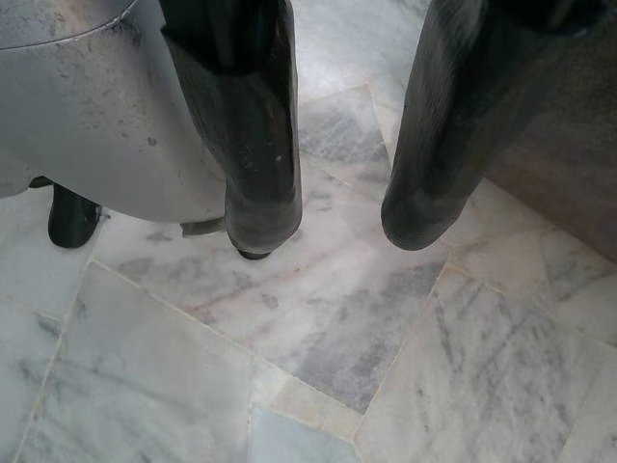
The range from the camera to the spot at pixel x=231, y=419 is 0.589 m.
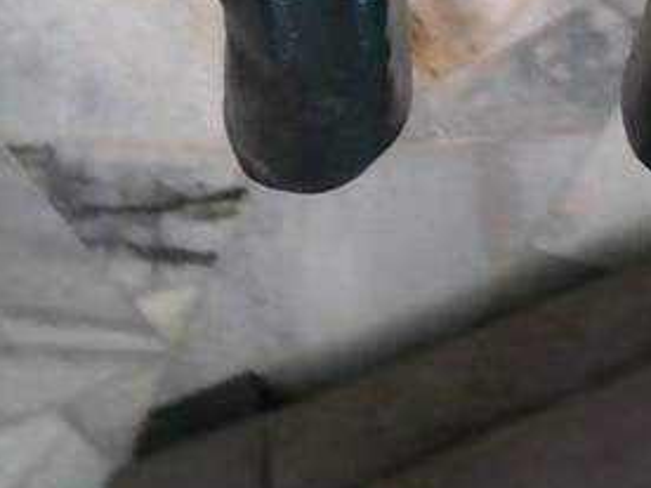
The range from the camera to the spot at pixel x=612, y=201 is 0.899 m.
